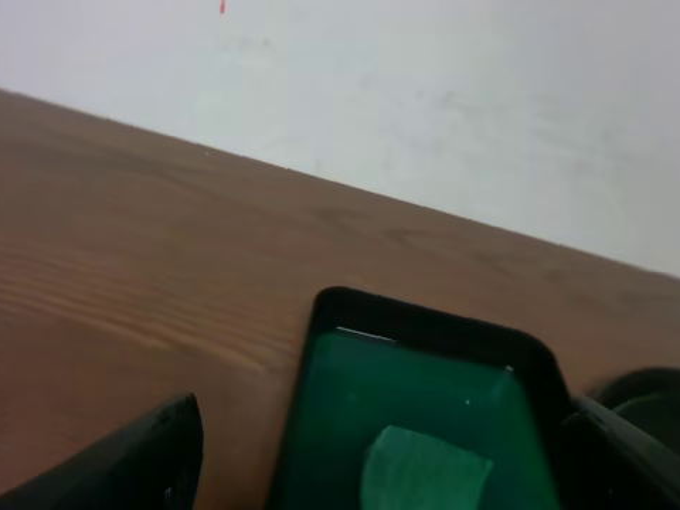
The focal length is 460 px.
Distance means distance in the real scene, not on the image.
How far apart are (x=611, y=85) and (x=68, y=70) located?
2.107 feet

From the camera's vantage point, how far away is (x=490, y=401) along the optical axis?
338 mm

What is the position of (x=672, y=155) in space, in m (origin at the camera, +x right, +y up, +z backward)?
(0.422, 0.127, -0.545)

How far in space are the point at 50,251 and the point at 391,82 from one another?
383 millimetres

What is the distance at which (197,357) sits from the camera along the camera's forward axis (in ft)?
1.039

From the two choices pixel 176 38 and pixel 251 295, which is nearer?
pixel 251 295

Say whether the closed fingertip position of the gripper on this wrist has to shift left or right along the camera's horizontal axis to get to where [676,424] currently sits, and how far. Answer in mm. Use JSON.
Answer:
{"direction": "right", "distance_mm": 274}

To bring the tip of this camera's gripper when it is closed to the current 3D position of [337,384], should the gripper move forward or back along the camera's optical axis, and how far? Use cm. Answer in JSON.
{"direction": "forward", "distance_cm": 22.4}

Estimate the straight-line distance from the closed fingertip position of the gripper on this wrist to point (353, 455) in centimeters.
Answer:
20.0

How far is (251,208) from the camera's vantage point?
50.1cm

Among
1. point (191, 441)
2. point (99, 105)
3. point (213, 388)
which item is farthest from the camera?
point (99, 105)

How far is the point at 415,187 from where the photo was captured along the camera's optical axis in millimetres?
599

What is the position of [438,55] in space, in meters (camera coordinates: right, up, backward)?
(0.113, 0.227, -0.515)

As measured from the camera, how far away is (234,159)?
0.594 meters

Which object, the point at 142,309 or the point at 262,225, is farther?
the point at 262,225

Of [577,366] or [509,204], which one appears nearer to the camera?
[577,366]

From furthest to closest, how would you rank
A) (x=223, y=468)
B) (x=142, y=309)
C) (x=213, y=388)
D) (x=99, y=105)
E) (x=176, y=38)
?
1. (x=99, y=105)
2. (x=176, y=38)
3. (x=142, y=309)
4. (x=213, y=388)
5. (x=223, y=468)

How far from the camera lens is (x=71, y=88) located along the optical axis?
583mm

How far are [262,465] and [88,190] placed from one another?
330 millimetres

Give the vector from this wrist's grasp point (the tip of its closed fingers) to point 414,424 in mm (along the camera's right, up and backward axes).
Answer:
(43, -80, -210)

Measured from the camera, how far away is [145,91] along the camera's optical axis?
1.887 ft

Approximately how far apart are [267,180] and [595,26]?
41.3cm

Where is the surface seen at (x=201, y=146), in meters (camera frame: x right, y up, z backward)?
(-0.174, 0.138, -0.602)

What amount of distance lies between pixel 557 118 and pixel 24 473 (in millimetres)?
581

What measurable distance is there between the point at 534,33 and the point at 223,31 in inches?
13.76

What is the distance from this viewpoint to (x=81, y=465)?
0.218ft

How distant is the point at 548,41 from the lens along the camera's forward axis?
49.6cm
